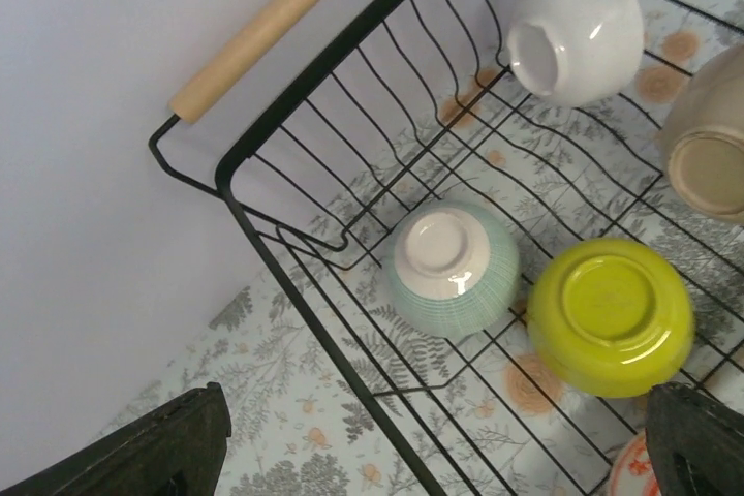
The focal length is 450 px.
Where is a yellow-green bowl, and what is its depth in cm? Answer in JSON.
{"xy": [611, 315], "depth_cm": 27.9}
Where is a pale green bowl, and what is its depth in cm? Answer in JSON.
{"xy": [453, 267], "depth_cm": 31.0}
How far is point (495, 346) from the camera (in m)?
0.365
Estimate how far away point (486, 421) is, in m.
0.350
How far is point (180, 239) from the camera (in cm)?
36.6
